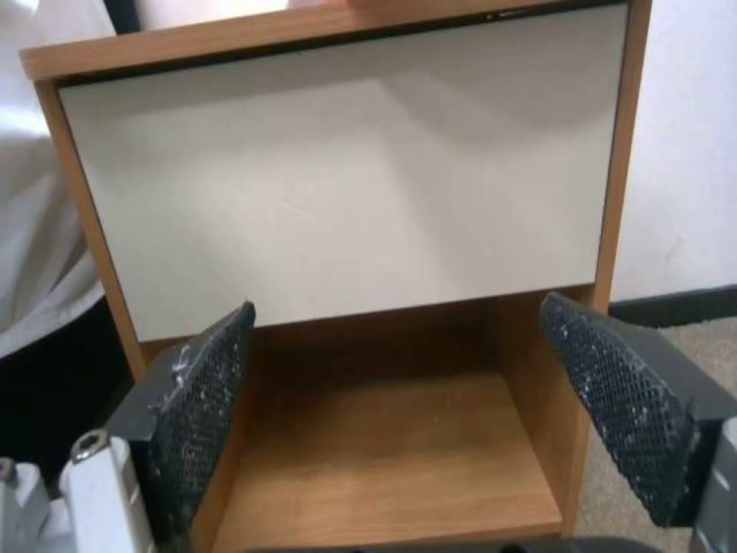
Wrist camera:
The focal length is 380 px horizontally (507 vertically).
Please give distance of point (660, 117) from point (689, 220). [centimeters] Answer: 15.9 cm
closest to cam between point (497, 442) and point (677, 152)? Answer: point (497, 442)
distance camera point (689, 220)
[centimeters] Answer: 63.7 cm
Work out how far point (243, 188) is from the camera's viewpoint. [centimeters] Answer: 26.8 cm
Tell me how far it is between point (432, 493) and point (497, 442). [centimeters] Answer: 10.1 cm
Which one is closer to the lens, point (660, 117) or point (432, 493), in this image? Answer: point (432, 493)
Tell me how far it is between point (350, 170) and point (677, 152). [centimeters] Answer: 62.1 cm
